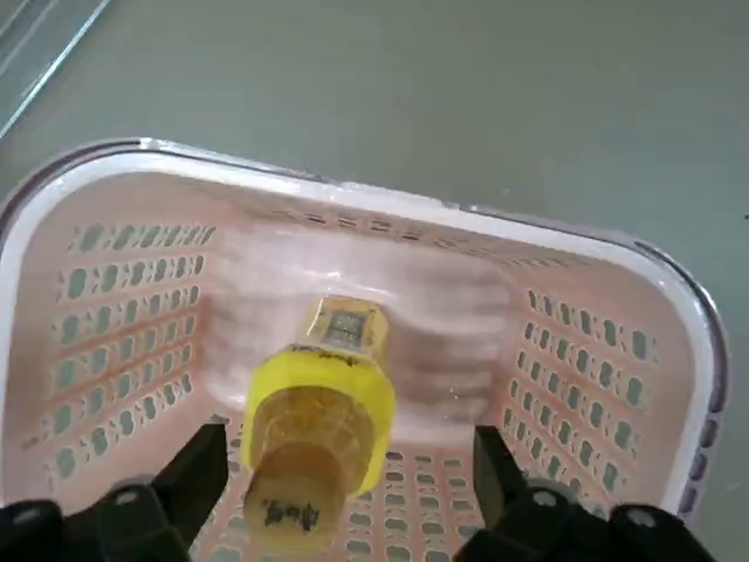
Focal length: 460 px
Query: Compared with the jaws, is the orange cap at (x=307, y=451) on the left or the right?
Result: left
